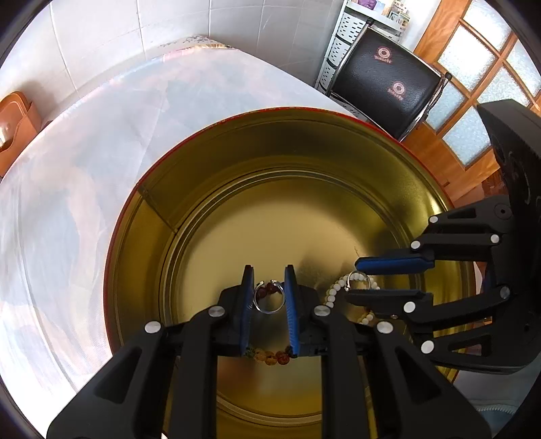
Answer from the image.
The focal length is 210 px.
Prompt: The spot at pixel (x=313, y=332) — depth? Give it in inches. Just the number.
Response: 2.8

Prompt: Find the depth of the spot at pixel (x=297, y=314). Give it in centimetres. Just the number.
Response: 7.8

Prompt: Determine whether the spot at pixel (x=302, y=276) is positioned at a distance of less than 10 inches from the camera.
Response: Yes

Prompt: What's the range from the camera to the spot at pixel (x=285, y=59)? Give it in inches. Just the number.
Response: 27.1

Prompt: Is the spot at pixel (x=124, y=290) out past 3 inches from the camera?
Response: Yes

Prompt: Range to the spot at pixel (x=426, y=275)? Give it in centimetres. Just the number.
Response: 17.1

